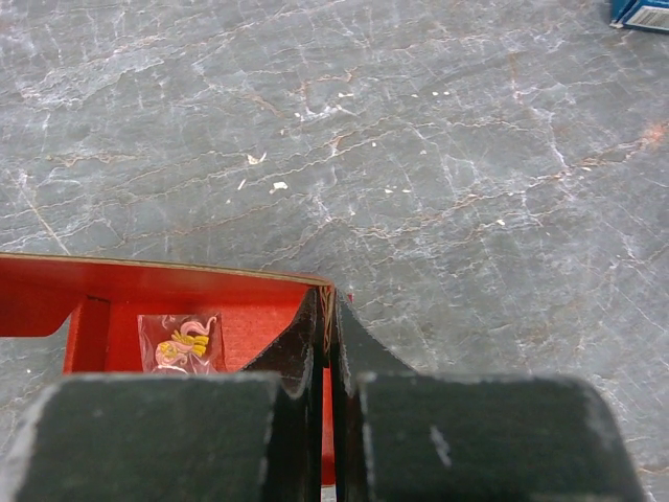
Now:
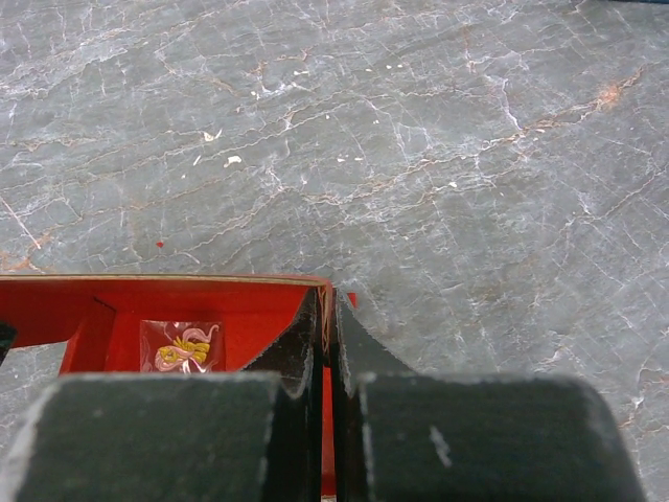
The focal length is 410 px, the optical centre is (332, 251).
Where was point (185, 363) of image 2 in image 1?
hidden
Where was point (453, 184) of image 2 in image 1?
[500, 222]
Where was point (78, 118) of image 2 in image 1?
[116, 133]
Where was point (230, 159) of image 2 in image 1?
[276, 185]
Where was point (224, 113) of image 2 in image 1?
[267, 135]
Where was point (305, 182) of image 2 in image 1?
[353, 213]
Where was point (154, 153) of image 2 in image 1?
[196, 174]
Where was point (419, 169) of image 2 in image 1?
[467, 205]
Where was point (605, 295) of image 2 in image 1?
[648, 340]
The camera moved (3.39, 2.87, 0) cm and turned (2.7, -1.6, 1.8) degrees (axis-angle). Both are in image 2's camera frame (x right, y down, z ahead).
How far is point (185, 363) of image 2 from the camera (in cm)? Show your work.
In image 1: hidden, so can't triangulate
Depth by eye ≈ 19.6 cm
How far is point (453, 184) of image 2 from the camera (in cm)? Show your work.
In image 1: (500, 222)
Lens distortion: small
Without the rotation = (500, 222) rotated by (-2.7, 1.6, -1.8) degrees = (512, 236)
Disparity in x = 512 - 453 = 59 px
Pixels from centre = 512 - 332 = 180 px
Depth = (focal length * move right - pixels from centre * move ahead) / disparity = (410 * 3.39 - 180 * 0) / 59 = (1389.9 - 0) / 59 = 1389.9 / 59 = 23.6 cm
